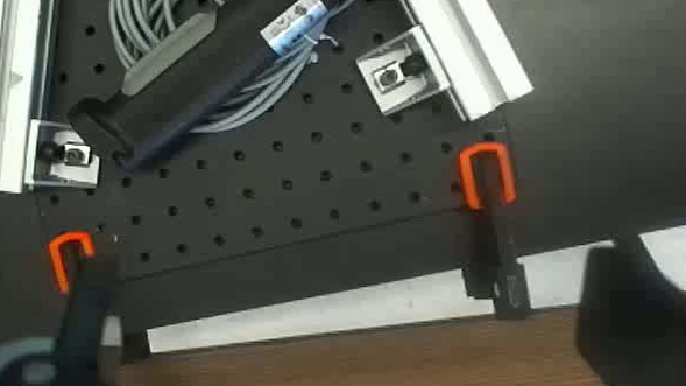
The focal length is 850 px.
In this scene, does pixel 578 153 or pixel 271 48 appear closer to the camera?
pixel 271 48

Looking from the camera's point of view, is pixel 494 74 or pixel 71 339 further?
pixel 494 74

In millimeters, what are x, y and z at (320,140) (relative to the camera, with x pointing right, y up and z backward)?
(-15, 34, -549)

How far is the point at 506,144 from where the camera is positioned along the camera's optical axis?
1.815 ft

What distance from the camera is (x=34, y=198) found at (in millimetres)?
548

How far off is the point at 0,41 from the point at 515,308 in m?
0.349

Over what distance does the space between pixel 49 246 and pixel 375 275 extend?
0.217 metres

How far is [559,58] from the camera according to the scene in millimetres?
555

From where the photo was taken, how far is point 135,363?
625 mm

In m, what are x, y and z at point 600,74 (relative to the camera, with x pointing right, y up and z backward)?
(0.155, 0.073, -0.556)

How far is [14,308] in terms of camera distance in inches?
21.98

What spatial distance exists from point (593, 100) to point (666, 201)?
76 mm

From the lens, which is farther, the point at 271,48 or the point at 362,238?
the point at 362,238

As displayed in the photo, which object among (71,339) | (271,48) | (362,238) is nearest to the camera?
(71,339)

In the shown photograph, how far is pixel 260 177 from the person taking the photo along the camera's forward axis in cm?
54.9

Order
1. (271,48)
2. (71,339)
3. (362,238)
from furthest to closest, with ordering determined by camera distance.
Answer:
(362,238) → (271,48) → (71,339)

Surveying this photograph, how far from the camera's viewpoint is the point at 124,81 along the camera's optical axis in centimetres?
54.1

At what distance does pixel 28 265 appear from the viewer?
0.555 metres

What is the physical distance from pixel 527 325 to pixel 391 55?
228 millimetres

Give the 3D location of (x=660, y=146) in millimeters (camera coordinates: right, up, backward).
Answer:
(191, 29, -560)

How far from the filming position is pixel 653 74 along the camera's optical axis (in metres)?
0.556

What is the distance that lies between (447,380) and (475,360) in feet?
0.081

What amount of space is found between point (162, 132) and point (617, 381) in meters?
0.384
